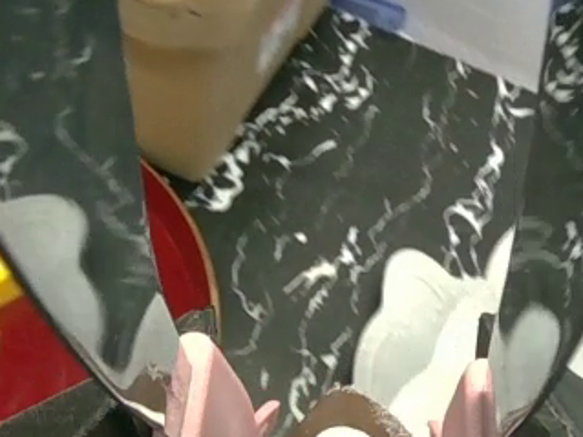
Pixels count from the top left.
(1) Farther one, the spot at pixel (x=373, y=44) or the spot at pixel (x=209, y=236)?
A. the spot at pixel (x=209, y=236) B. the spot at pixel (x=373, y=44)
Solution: B. the spot at pixel (x=373, y=44)
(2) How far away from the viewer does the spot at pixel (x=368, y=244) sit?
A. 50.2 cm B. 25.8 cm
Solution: A. 50.2 cm
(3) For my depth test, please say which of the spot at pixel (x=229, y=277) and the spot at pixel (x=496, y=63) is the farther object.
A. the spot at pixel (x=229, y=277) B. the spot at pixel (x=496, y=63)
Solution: B. the spot at pixel (x=496, y=63)
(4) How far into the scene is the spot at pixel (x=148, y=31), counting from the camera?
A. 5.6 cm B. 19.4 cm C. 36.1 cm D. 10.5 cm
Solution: C. 36.1 cm
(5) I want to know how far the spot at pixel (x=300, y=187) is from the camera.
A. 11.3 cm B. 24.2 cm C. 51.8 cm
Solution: C. 51.8 cm
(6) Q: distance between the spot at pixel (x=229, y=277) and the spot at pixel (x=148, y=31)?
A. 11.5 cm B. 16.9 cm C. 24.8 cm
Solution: B. 16.9 cm
